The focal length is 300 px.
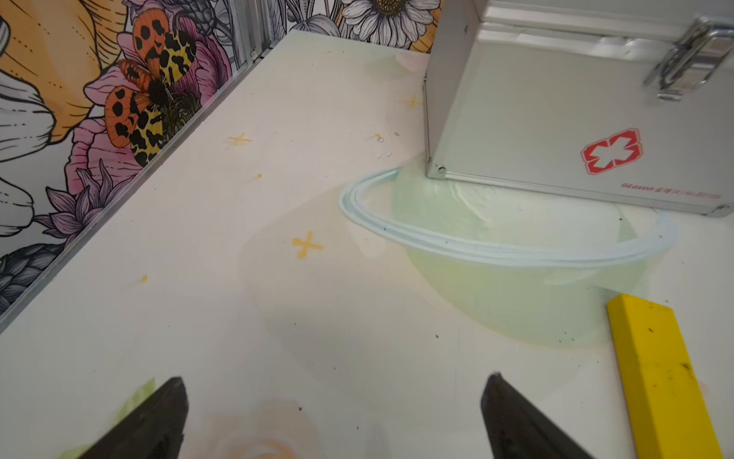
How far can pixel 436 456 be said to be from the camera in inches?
6.26

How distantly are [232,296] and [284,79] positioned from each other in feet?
0.878

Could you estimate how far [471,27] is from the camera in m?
0.197

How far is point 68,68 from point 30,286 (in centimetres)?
16.8

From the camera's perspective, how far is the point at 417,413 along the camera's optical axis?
0.169 meters

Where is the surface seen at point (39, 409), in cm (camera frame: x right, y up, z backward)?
(-17.4, -9.0, -14.4)

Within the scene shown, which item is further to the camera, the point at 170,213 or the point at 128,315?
the point at 170,213

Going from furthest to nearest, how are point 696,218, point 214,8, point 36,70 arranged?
1. point 214,8
2. point 696,218
3. point 36,70

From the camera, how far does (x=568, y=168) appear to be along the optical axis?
25.0cm

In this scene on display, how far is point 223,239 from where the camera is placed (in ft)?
0.714

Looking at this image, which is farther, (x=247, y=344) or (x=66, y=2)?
(x=66, y=2)

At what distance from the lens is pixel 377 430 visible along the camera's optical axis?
0.162m

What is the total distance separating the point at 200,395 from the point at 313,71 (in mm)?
347

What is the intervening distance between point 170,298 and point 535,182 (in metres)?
0.288

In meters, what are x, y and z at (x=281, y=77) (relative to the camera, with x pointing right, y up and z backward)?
(-0.106, 0.175, -0.359)

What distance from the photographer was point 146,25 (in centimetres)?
27.2

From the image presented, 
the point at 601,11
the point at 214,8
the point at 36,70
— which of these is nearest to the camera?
the point at 601,11

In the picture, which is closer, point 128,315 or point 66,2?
point 128,315

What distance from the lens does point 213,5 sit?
13.94 inches

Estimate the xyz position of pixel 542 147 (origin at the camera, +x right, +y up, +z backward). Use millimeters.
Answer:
(128, 57, -236)

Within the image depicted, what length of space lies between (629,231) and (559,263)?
0.248ft

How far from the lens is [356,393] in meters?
0.171

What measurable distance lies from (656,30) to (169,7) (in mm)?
399
